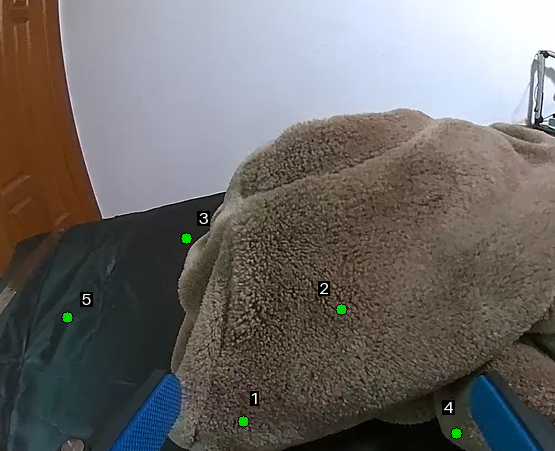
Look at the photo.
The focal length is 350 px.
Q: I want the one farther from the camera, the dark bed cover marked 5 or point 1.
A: dark bed cover marked 5
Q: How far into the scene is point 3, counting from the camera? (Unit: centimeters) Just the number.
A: 40.0
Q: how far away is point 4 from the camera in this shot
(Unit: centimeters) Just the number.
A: 11.0
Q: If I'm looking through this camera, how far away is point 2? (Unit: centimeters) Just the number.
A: 12.1
